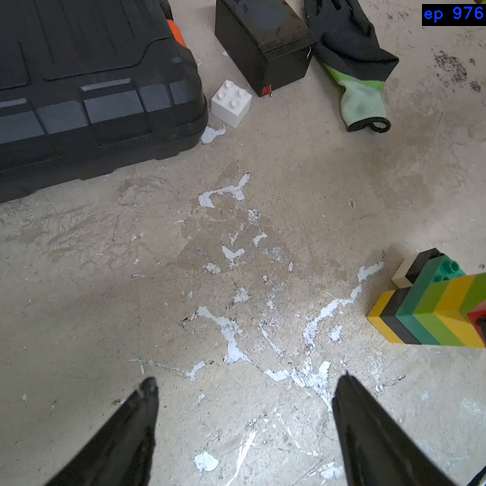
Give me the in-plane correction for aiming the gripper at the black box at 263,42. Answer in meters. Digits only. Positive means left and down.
(-0.011, -0.130)
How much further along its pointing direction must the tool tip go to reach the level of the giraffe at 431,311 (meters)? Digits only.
0.088
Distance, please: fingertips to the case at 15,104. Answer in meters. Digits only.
0.216
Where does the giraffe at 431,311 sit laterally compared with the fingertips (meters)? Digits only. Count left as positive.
-0.126
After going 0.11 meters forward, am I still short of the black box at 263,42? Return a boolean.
true
